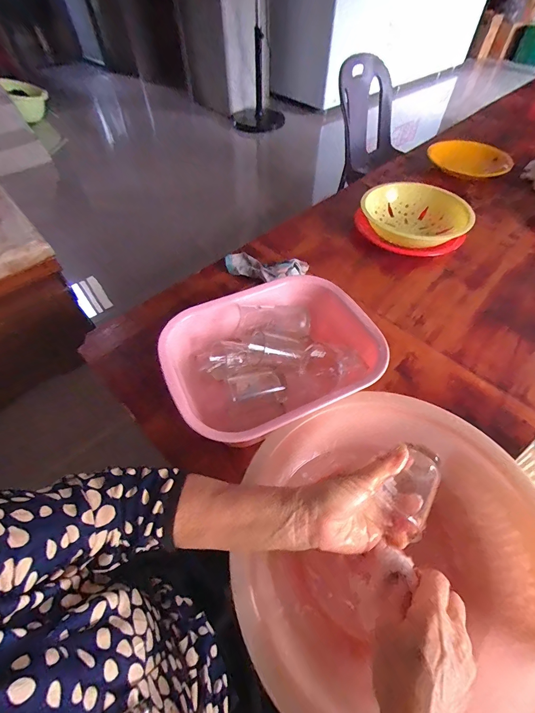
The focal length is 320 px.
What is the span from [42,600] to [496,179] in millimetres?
1380

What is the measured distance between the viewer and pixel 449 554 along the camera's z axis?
0.410m

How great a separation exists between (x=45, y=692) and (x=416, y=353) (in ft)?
1.981

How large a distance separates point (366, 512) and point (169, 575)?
1.067 ft

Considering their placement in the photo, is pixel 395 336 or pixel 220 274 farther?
pixel 220 274

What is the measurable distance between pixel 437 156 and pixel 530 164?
26.7cm

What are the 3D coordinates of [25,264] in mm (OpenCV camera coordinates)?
(-671, -256, 884)

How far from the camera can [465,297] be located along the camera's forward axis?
67.8 centimetres

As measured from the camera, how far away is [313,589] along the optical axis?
1.233ft

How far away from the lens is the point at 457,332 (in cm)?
62.1

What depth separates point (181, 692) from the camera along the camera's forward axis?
0.955ft

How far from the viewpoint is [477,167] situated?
3.304 feet

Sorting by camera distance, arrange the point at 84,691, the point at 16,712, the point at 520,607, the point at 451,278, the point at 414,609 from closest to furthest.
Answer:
1. the point at 16,712
2. the point at 84,691
3. the point at 414,609
4. the point at 520,607
5. the point at 451,278

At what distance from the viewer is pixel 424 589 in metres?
0.263

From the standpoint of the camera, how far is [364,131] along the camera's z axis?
60.85 inches

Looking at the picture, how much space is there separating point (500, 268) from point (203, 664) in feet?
2.956

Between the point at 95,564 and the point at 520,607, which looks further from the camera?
the point at 520,607

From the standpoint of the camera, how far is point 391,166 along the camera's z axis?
1.040 metres

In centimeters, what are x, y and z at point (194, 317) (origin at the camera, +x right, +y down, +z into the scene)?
(-11.6, -6.3, 50.8)

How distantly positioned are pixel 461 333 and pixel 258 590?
22.14 inches

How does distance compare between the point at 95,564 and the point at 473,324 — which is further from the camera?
the point at 473,324

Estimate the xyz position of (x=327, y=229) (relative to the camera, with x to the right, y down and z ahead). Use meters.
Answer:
(0.153, -0.325, 0.819)

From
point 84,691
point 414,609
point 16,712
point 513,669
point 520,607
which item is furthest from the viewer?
point 520,607
